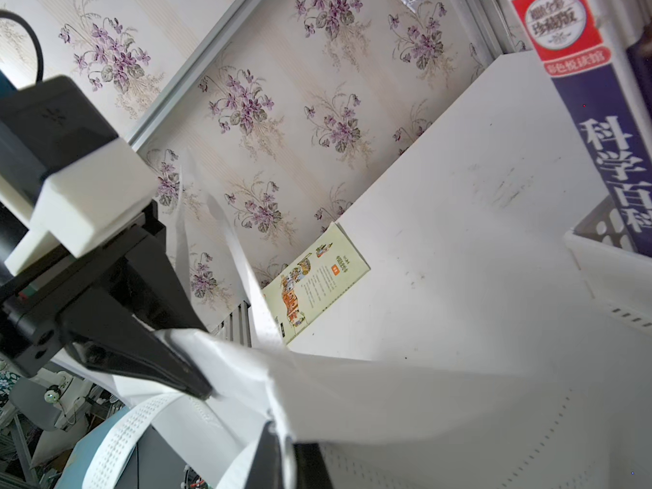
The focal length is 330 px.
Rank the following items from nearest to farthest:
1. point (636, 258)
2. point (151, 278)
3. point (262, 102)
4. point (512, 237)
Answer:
point (151, 278) → point (636, 258) → point (512, 237) → point (262, 102)

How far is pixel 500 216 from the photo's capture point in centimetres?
42.5

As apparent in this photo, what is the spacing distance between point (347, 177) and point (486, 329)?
1.482ft

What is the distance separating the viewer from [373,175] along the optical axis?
739 millimetres

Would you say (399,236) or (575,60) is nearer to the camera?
(575,60)

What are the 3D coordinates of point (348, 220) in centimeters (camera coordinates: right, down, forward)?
(4.0, -4.4, 65.9)

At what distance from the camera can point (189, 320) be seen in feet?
0.542

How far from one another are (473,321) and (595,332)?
9.3 centimetres

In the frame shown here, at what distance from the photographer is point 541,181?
42.1cm

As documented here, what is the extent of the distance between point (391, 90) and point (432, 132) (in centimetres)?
12.1

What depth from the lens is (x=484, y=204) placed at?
45.3 cm

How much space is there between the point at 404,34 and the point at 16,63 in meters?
0.697

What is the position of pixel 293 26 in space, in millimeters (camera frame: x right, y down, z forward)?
(-64, -374, 606)

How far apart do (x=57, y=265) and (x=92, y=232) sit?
6.9 cm

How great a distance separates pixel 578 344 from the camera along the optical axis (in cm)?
28.8

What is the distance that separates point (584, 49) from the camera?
159 mm

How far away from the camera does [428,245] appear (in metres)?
0.472

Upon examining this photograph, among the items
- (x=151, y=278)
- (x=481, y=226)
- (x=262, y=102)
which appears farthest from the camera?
(x=262, y=102)

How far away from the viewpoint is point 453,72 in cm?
71.1

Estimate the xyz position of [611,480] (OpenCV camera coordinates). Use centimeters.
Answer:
(17.7, 13.9, 22.9)

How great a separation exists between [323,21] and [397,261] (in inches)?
17.41

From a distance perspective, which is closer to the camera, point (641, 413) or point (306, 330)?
point (641, 413)
